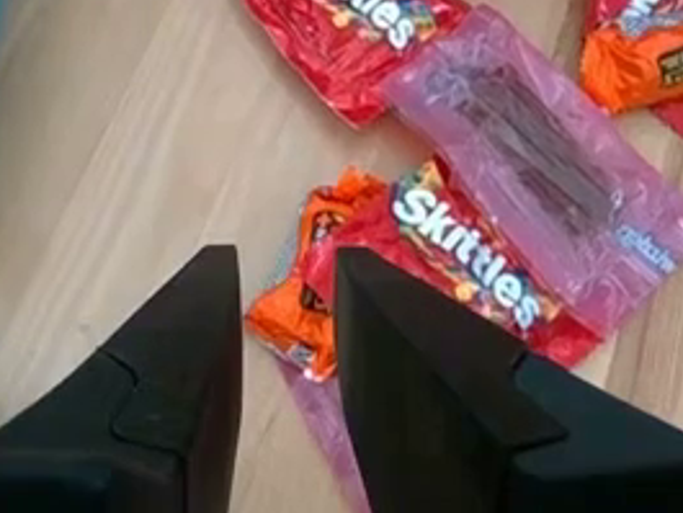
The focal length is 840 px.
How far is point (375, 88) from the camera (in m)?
0.292
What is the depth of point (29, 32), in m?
0.318
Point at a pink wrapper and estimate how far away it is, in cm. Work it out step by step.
Pixel: (601, 222)
Endpoints: (422, 53), (661, 283)
Size in the image = sqrt((661 - 422)^2 + (283 - 53)^2) = 332 px
Real size ≈ 11.0 cm
Distance from the camera = focal length * real size / size in the image = 840 * 11.0 / 332 = 27.8 cm
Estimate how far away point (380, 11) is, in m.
0.301
